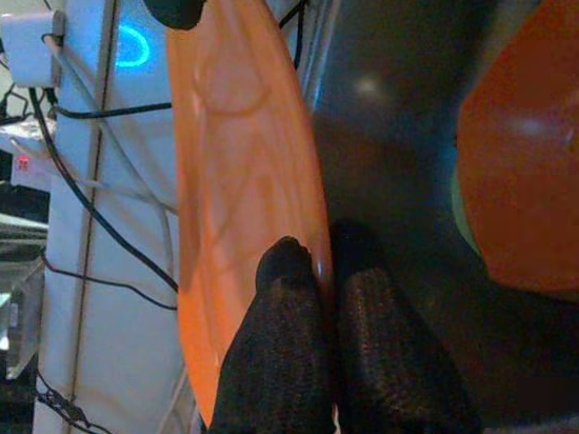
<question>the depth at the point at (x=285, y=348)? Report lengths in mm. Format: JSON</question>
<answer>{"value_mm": 62}</answer>
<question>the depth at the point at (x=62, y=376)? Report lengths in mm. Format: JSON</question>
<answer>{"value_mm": 509}</answer>
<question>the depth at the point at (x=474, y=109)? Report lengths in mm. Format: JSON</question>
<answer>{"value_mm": 348}</answer>
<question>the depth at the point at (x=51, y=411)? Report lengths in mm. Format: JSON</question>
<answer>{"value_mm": 505}</answer>
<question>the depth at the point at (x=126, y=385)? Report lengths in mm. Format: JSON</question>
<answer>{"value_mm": 538}</answer>
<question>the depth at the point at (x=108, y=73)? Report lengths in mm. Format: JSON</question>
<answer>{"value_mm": 438}</answer>
